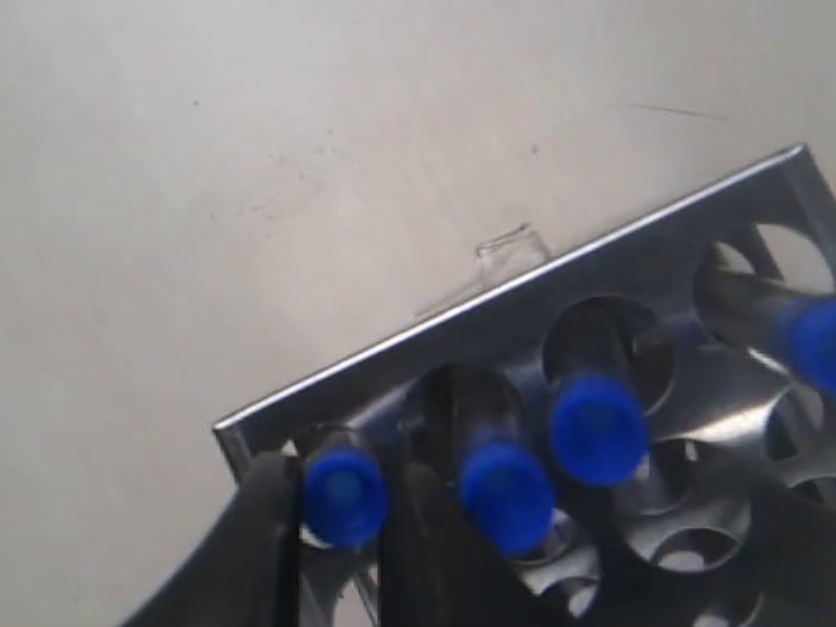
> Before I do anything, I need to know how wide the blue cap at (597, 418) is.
About 11 mm.
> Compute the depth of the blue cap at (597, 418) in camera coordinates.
103 mm.
